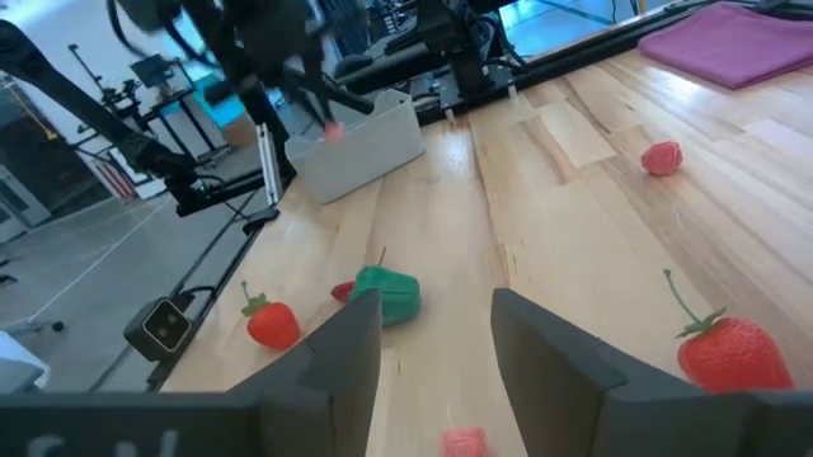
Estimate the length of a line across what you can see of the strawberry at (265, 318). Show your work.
Physical size ≈ 3.5 cm
Endpoints: (254, 339), (274, 302)
Size in the image = sqrt((274 - 254)^2 + (339 - 302)^2) = 42 px
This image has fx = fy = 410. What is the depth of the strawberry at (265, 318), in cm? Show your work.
Depth = focal length * physical size / size in the image = 410 * 3.5 / 42 = 34.2 cm
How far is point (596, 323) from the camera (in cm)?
26.1
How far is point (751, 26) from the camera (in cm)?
49.3
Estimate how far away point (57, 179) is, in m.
4.572
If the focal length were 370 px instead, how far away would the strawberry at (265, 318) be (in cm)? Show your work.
Depth = focal length * physical size / size in the image = 370 * 3.5 / 42 = 30.8 cm
